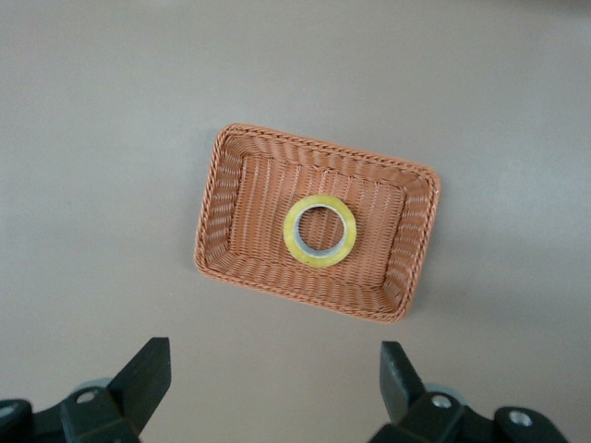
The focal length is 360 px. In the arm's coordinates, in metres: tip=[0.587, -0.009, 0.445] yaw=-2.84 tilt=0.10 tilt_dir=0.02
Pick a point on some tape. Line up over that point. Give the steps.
Tape: pixel (327, 257)
Spot straight below the gripper: (319, 246)
Error right in the image ≈ 0.015 m
Error up in the image ≈ -0.012 m
Image right, in the arm's axes = (cos(yaw), sin(yaw)) = (cos(-2.84), sin(-2.84)) = (-0.955, -0.297)
Image up, in the arm's axes = (-sin(yaw), cos(yaw)) = (0.297, -0.955)
Move = error right × image right + error up × image up = 0.015 × (-0.955, -0.297) + (-0.012) × (0.297, -0.955) = (-0.018, 0.007) m
Goal = tip + move = (0.587, -0.009) + (-0.018, 0.007) = (0.569, -0.002) m
Length of the move = √((-0.018)² + 0.007²) = 0.019 m
Lined up before moving (within 0.02 m)? 0.019 < 0.02, so yes
